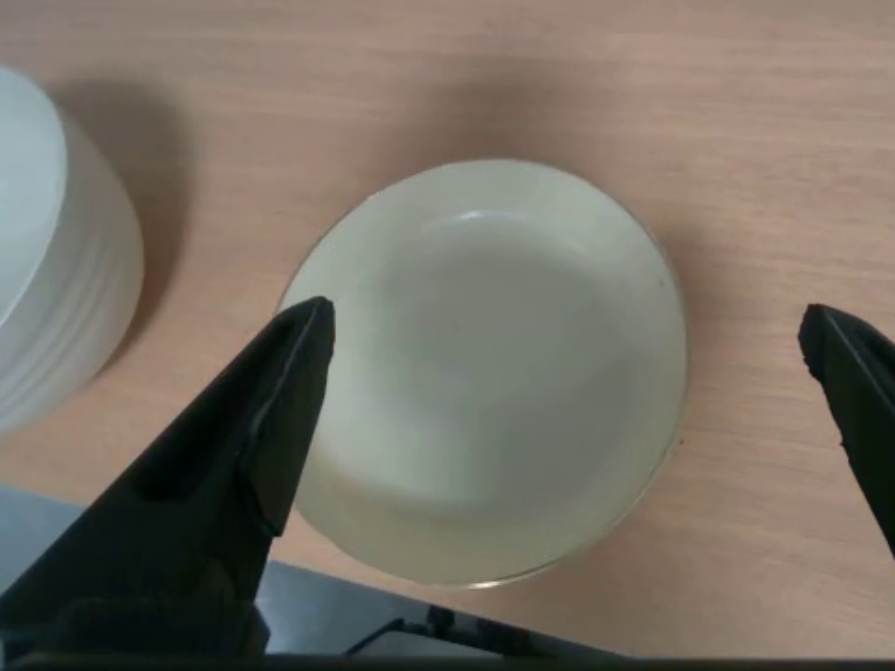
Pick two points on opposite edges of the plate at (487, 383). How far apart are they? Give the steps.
Physical size ~ 14.2 cm
Endpoints: (469, 163), (505, 582)
Size in the image = sqrt((505 - 469)**2 + (582 - 163)**2) = 421 px
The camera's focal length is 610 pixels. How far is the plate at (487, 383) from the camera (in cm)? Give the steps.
Depth = focal length * physical size / size in the image = 610 * 14.2 / 421 = 20.6 cm
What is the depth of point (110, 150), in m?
0.291
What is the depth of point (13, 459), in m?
0.235
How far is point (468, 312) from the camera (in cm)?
22.5
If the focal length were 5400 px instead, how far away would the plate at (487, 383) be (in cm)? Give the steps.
Depth = focal length * physical size / size in the image = 5400 * 14.2 / 421 = 182.1 cm
